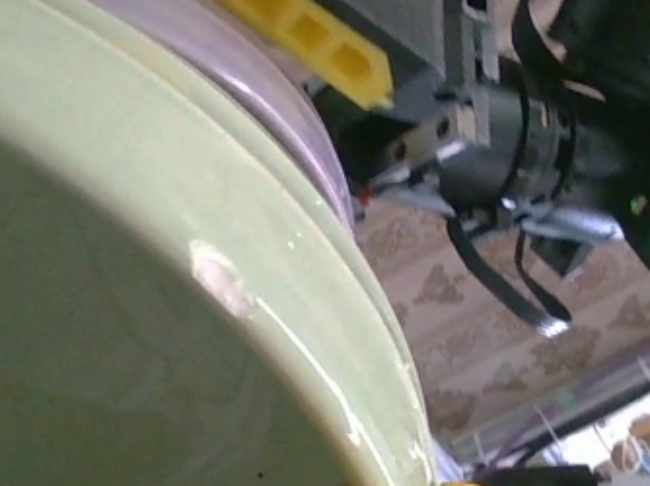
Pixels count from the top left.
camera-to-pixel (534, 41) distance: 269 mm
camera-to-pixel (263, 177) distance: 77 mm
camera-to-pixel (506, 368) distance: 724 mm
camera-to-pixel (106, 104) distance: 66 mm
